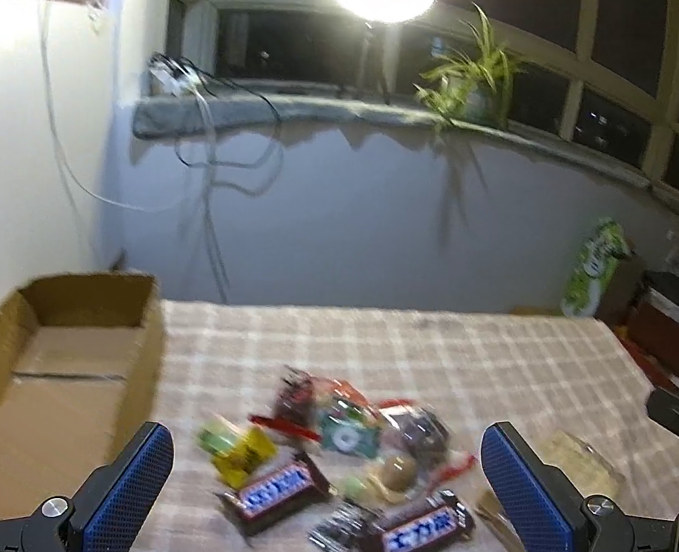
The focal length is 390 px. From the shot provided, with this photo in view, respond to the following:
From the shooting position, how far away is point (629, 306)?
0.892 m

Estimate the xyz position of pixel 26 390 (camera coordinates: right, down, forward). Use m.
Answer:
(-0.277, 0.094, 0.248)

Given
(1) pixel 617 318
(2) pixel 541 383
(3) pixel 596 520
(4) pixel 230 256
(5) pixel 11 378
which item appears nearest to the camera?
(3) pixel 596 520

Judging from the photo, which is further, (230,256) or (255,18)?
(255,18)

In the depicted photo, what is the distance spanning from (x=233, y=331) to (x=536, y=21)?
1.626m

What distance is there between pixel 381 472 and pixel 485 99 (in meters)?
0.737

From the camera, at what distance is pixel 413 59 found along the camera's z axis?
48.85 inches

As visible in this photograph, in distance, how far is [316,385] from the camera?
0.968ft

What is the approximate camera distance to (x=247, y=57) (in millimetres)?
1225

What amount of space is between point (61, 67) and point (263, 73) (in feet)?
3.207

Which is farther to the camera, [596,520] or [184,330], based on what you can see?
[184,330]

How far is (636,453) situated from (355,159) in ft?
2.185

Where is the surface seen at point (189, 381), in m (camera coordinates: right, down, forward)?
(-0.129, 0.089, 0.306)

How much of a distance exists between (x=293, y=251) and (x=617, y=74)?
66.09 inches

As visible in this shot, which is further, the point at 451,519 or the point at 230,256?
the point at 230,256

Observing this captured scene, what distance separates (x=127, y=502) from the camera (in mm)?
69

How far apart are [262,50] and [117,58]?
2.570 ft

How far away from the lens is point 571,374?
38.0 centimetres

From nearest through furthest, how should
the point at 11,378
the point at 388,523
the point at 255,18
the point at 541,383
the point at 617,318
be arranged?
1. the point at 388,523
2. the point at 11,378
3. the point at 541,383
4. the point at 617,318
5. the point at 255,18

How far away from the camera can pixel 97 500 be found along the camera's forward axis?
0.061 m

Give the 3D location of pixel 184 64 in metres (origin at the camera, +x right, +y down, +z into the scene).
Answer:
(-0.329, -0.471, 0.707)

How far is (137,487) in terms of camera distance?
0.075m

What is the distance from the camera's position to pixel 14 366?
26.2 cm
